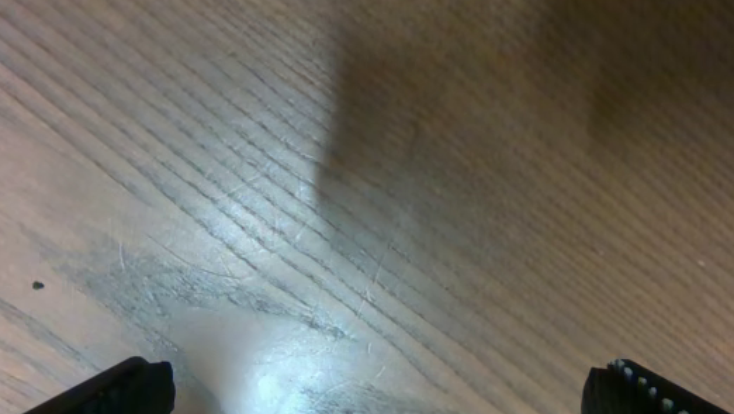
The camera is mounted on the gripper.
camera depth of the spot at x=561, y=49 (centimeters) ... 14.4
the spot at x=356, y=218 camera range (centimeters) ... 16.2
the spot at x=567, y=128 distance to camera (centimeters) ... 15.0
